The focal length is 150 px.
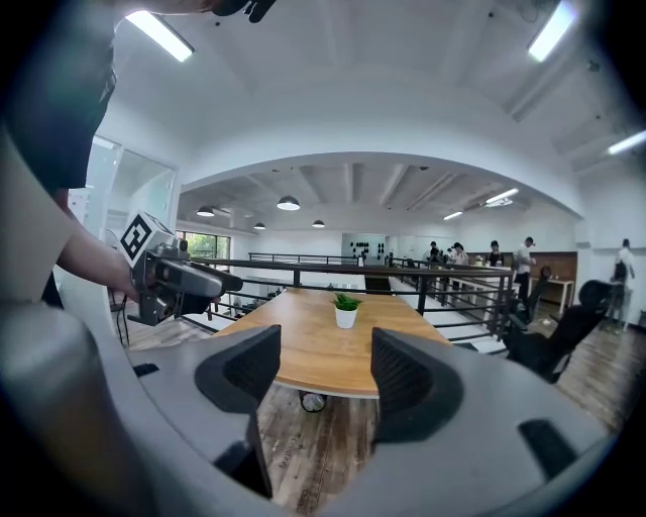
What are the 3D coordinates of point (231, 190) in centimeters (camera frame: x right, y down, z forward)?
(-357.0, -247.1, 503.2)

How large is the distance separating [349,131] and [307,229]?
6.065m

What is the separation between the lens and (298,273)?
154.7 centimetres

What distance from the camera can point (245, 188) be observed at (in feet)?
16.482

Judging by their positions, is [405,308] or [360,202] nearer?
[405,308]

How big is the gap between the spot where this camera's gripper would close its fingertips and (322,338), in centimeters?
57.2

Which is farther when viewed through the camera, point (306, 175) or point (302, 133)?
point (306, 175)

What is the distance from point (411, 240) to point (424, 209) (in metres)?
1.668

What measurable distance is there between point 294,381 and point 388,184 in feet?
19.274

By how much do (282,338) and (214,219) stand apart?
665.6 centimetres

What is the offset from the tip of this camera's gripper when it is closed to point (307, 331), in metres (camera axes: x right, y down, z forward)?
(-0.074, 0.295, 0.539)

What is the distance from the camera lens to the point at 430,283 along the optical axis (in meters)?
3.831

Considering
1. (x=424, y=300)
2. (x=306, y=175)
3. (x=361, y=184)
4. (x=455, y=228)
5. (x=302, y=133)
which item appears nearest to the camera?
(x=424, y=300)

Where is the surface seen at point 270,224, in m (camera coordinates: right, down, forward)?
(-2.843, -1.566, 7.514)

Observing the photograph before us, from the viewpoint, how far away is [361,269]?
1.400m

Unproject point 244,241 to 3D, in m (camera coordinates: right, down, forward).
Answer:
(-4.265, -0.700, 7.519)

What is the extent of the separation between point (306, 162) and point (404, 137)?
1120 mm

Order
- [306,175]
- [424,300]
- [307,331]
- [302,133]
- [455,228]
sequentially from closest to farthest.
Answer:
[307,331] → [424,300] → [302,133] → [306,175] → [455,228]

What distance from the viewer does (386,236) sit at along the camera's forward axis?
24.081 feet

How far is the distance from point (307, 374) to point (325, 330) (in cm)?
28.0

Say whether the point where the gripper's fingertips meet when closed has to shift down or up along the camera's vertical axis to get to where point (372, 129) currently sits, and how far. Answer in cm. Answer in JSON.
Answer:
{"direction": "up", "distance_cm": 141.8}

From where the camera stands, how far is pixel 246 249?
24.988ft

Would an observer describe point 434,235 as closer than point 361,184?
No

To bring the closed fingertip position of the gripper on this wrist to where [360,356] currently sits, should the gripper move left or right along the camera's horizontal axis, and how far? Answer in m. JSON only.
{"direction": "right", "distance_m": 0.134}

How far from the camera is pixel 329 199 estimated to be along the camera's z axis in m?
6.653

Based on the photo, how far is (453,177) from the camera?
10.406 ft

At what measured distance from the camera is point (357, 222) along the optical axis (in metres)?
7.073
